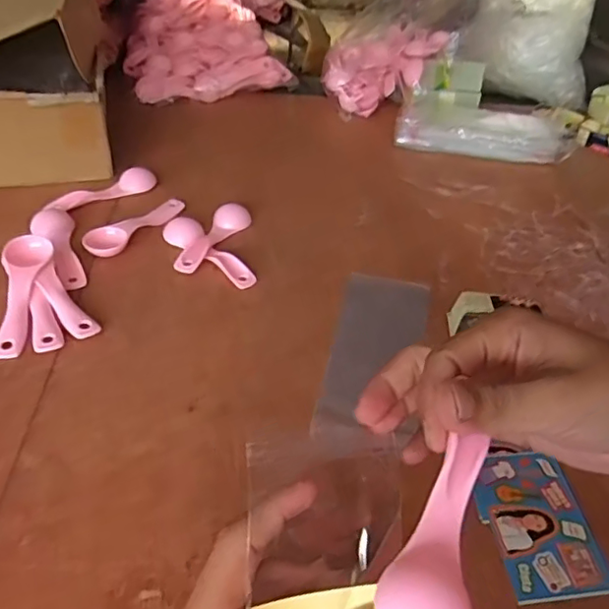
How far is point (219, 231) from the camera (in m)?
0.524
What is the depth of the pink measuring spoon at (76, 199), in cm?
57.8
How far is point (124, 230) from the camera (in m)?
0.522
